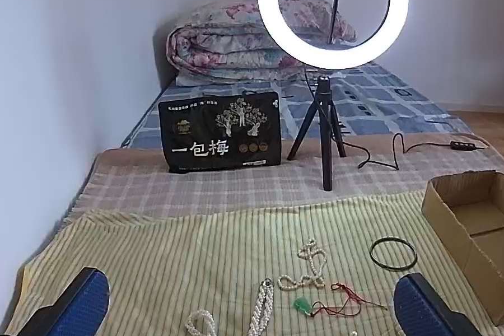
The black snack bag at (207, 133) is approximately 5.6 inches in width.
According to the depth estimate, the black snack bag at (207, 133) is 26.0 inches from the camera.
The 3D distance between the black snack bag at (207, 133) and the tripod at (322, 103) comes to 8.9 inches.
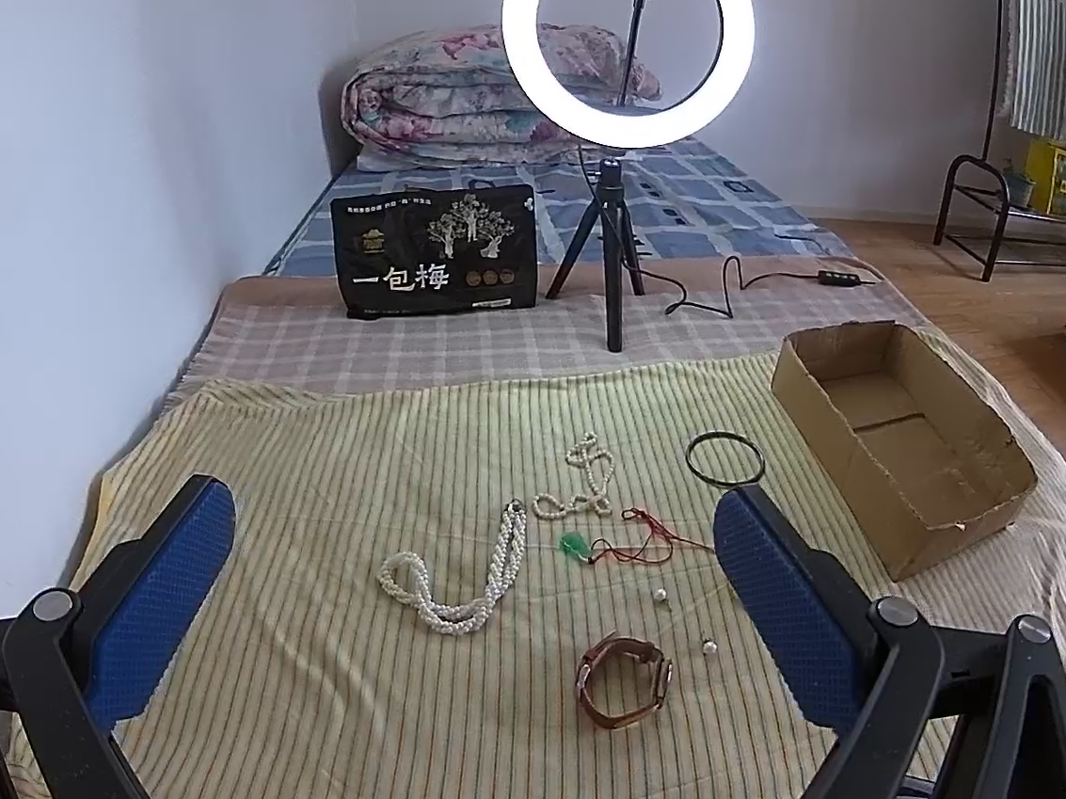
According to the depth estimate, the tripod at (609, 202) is 23.9 inches from the camera.
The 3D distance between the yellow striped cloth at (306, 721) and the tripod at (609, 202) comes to 21.8 inches.
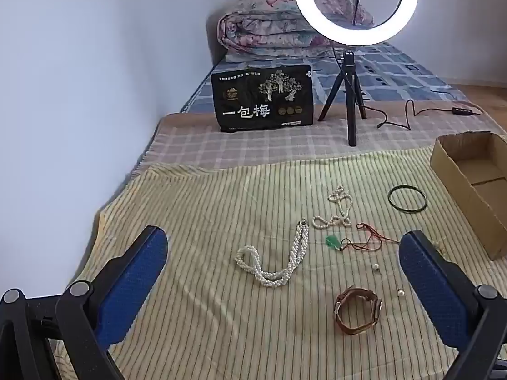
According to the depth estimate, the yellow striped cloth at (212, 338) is 10.4 inches from the camera.
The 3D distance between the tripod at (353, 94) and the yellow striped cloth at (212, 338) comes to 20.8 inches.
